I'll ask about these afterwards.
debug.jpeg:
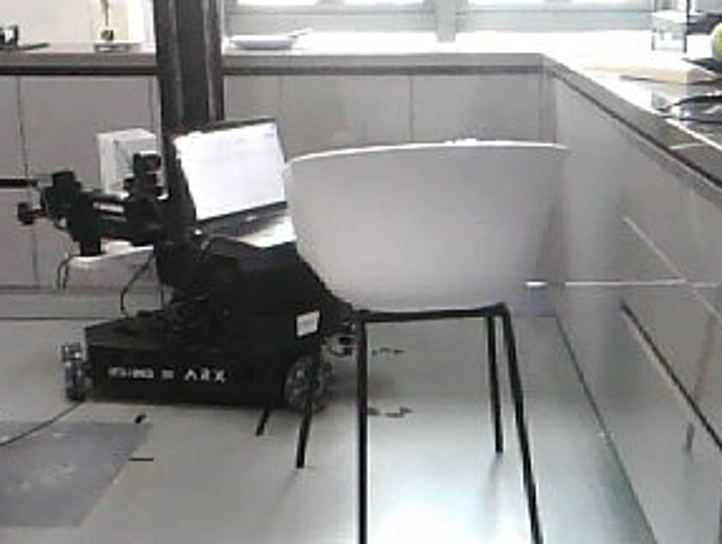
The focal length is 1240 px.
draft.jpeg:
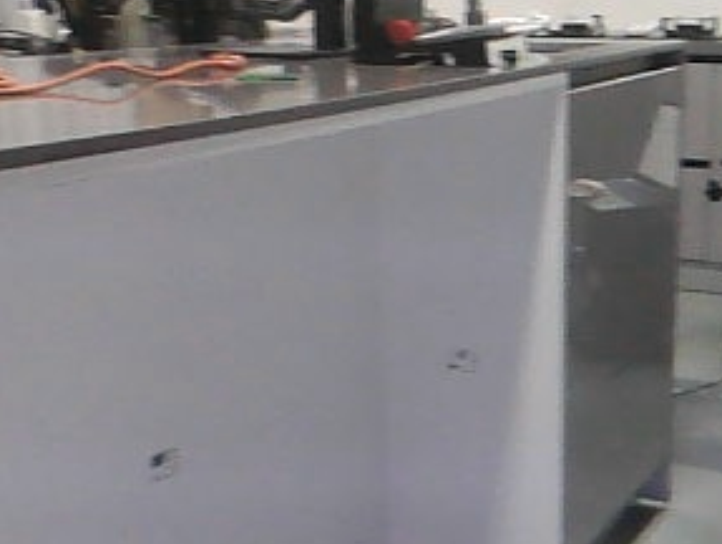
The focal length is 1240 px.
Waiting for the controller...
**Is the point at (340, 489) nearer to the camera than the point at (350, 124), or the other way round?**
point at (350, 124)

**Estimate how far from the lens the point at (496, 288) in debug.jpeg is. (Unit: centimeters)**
236

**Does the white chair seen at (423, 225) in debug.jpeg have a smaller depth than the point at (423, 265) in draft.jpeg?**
No

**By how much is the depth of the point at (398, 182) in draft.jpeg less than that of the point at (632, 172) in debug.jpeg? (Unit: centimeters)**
78

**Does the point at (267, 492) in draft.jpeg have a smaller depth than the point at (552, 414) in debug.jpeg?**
Yes

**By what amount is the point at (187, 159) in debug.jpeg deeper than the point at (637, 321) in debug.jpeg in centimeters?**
78

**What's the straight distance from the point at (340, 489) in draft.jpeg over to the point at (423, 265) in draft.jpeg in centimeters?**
36

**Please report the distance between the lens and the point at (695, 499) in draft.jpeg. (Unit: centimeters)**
252

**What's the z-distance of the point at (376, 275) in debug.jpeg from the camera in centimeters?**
234

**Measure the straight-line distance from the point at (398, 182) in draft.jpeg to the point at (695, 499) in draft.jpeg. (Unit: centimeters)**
132

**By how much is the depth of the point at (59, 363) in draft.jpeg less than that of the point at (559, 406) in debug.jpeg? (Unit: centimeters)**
215

